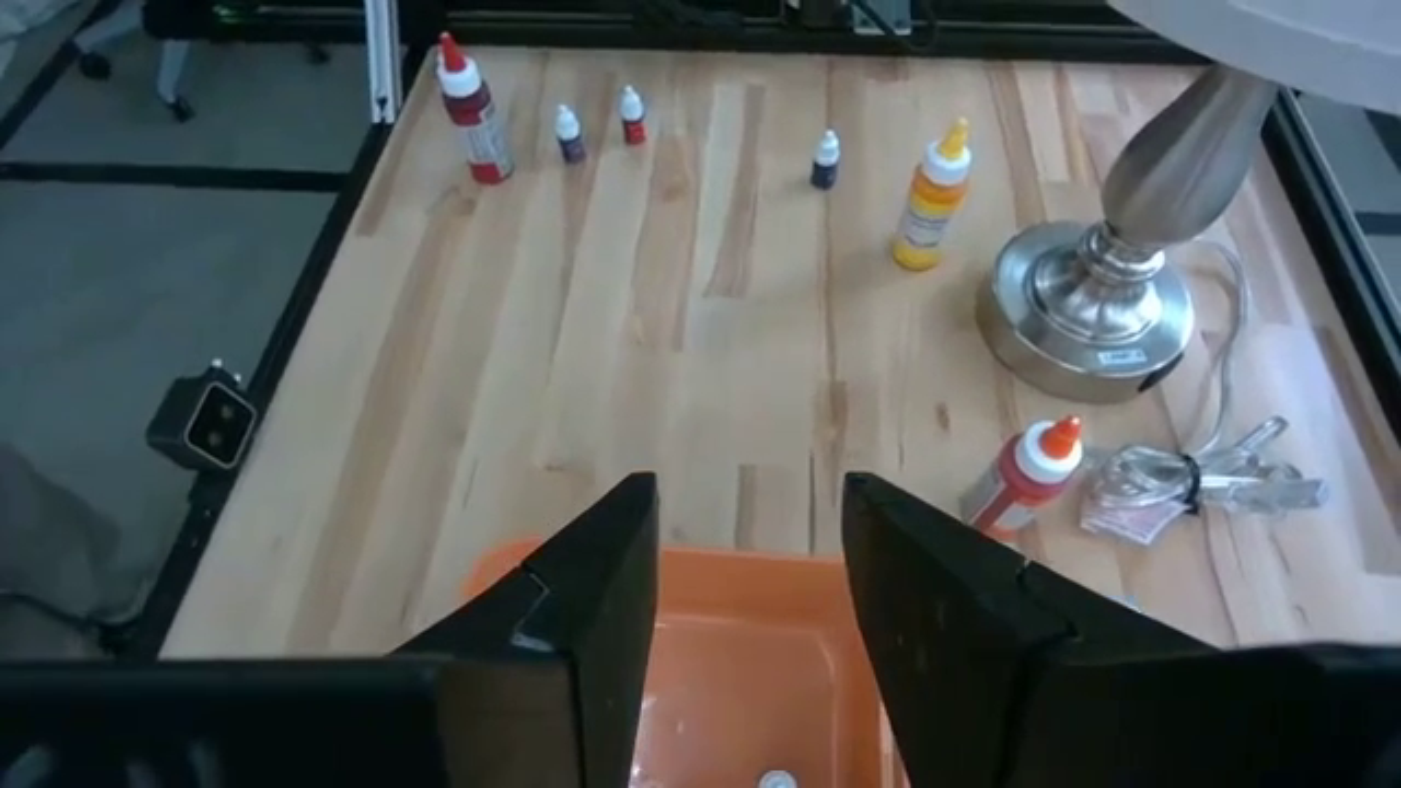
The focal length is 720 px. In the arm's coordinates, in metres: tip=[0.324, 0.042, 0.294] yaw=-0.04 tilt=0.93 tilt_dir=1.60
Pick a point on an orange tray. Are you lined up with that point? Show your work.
Orange tray: at (760, 699)
Where the gripper would land, going straight down: (767, 742)
Error right in the picture ≈ -0.003 m
Error up in the picture ≈ 0.021 m
Picture right, in the arm's axes = (cos(yaw), sin(yaw)) = (cos(-0.04), sin(-0.04)) = (0.999, -0.040)
Picture up, in the arm's axes = (-sin(yaw), cos(yaw)) = (0.040, 0.999)
Move = error right × picture right + error up × picture up = -0.003 × (0.999, -0.040) + 0.021 × (0.040, 0.999) = (-0.002, 0.021) m
Target = tip + move = (0.324, 0.042) + (-0.002, 0.021) = (0.322, 0.063) m
Length of the move = √((-0.002)² + 0.021²) = 0.021 m
Lined up (within 0.02 m)? 0.021 ≥ 0.02, so no
